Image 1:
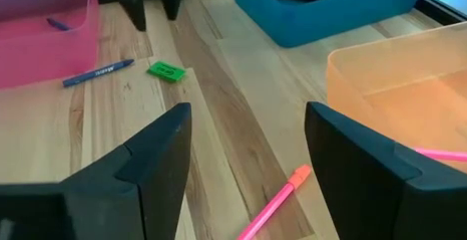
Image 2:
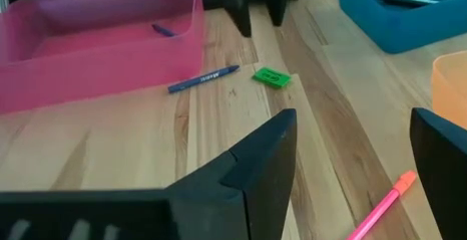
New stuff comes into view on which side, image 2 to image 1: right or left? right
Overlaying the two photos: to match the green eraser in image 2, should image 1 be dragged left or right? right
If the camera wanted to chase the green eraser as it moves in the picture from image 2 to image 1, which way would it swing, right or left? left
